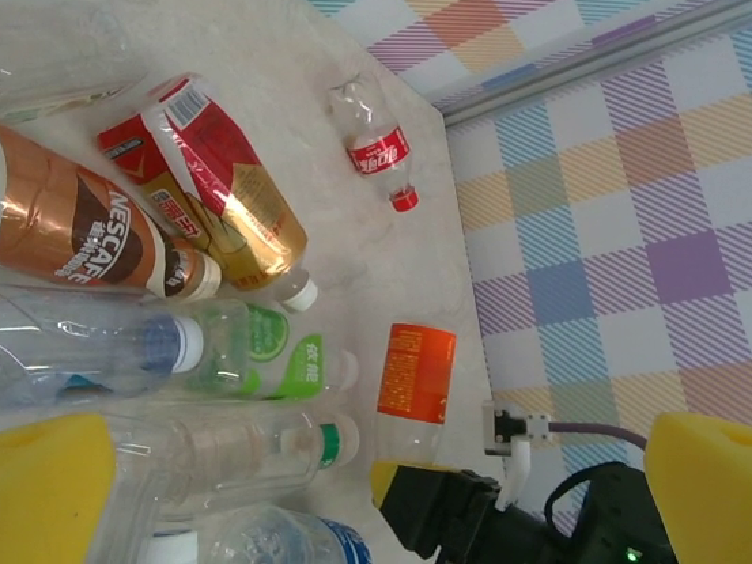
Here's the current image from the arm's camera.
Input: Against the brown-labelled bottle located at column 63, row 231, is the orange-labelled bottle located at column 416, row 381 down or up in the picture?
Output: down
Input: Would the fingertips end up beyond the orange-labelled bottle located at column 416, row 381 if the gripper moved forward exactly 37 centimetres?
Output: yes
Input: Which horizontal direction in the frame leads the orange-labelled bottle located at column 416, row 381 to the brown-labelled bottle located at column 63, row 231?
Output: left
Input: Is the orange-labelled bottle located at column 416, row 381 a place that the brown-labelled bottle located at column 63, row 231 reaches by moving closer to the camera or farther from the camera?
Output: farther
